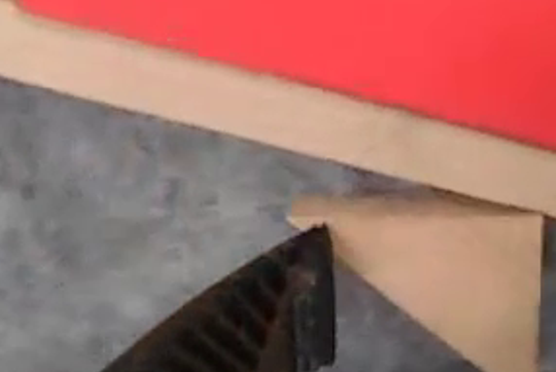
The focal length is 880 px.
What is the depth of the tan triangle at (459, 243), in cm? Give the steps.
True size: about 2.0 cm
Edge pixels: (406, 312), (490, 203)
Apparent size = sqrt((490 - 406)^2 + (312 - 203)^2) = 138 px
Depth = focal length * true size / apparent size = 880 * 2.0 / 138 = 12.8 cm
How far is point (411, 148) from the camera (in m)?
0.113
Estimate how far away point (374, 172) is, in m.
0.125
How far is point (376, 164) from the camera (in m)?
0.114
